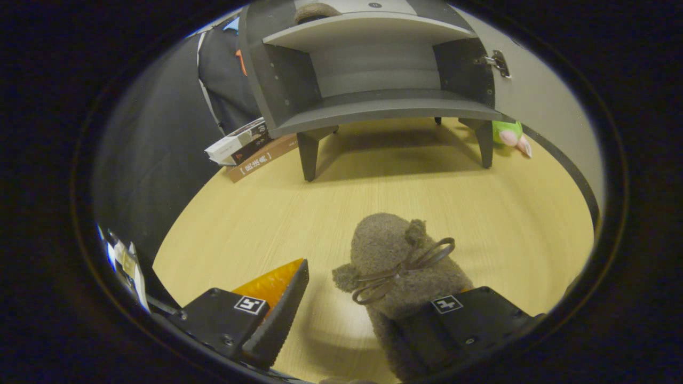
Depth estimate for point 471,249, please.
158 mm
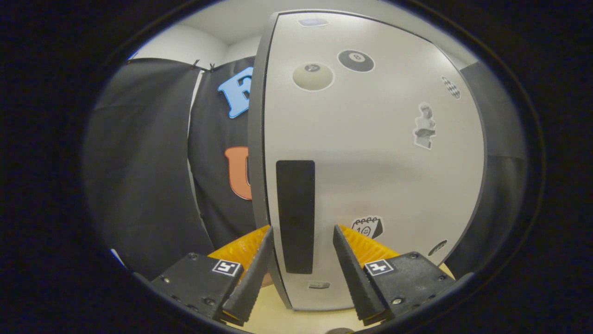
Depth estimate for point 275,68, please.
122 mm
